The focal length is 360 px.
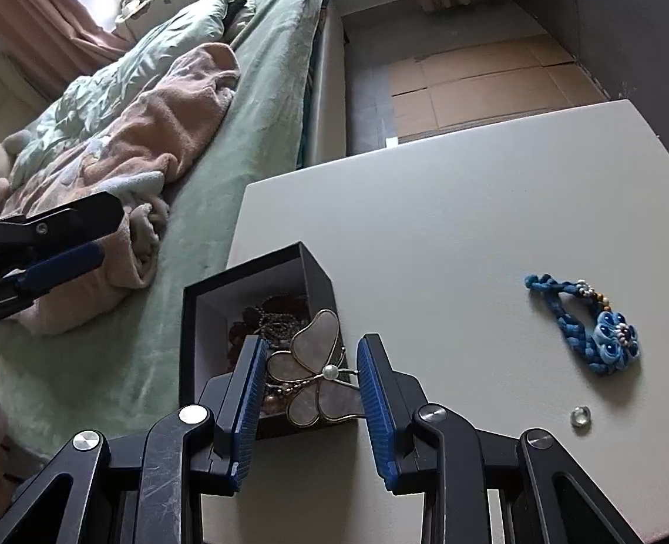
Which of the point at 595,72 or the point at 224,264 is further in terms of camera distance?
the point at 595,72

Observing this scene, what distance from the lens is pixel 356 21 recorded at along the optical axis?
141.7cm

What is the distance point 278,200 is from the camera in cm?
36.2

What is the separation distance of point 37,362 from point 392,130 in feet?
3.440

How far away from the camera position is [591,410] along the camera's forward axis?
166mm

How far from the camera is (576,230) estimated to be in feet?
0.734

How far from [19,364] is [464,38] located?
5.423 ft

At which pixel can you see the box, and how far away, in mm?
(257,297), 278 mm

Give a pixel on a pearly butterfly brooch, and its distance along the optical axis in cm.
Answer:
(316, 376), 13.3 cm

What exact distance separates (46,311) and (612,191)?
2.105 feet

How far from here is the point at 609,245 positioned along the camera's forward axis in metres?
0.206

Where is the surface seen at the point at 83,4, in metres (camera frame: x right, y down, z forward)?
(-1.305, -1.407, 1.162)

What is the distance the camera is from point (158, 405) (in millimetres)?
292

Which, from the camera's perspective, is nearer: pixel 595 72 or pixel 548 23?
pixel 595 72

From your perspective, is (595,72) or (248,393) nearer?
(248,393)

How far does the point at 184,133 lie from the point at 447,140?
370mm

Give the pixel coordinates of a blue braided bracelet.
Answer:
(592, 326)

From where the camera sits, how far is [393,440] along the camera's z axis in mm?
72

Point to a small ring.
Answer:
[580,416]

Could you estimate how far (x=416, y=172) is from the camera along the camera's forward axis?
1.019ft

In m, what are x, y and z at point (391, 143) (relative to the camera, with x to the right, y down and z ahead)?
(0.168, -0.366, 0.988)
